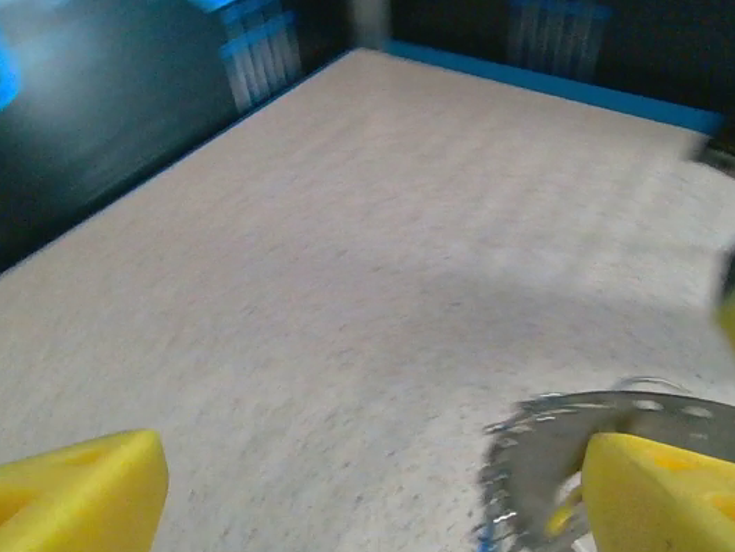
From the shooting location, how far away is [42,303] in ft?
1.723

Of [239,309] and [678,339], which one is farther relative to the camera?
[239,309]

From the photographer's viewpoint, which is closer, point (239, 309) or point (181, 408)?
point (181, 408)

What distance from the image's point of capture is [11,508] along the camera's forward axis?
7.3 cm

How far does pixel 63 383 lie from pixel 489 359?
36.0 centimetres

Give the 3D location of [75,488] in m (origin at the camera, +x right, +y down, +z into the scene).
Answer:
(-0.038, 0.028, 0.070)

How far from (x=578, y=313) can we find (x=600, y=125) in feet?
1.025

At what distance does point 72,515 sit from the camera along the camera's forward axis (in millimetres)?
68

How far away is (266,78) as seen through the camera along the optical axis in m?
0.779

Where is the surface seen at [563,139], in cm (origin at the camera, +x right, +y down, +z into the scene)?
(23.7, -16.5, 64.8)

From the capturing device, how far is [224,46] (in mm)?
698

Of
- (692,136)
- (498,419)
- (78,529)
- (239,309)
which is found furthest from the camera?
(692,136)

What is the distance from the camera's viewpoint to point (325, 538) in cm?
35.7

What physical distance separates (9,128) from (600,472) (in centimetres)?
62.0

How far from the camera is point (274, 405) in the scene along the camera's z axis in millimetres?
428

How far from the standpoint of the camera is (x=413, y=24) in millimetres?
864

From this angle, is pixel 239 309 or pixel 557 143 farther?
pixel 557 143

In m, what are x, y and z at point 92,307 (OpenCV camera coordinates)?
(-0.265, 0.031, 0.517)

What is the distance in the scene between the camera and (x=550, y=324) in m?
0.462

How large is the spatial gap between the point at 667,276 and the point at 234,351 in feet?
1.288

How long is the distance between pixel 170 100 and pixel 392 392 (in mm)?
472

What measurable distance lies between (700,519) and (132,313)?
51.4 cm

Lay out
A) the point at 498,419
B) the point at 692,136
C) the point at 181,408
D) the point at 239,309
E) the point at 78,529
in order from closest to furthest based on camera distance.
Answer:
the point at 78,529
the point at 498,419
the point at 181,408
the point at 239,309
the point at 692,136
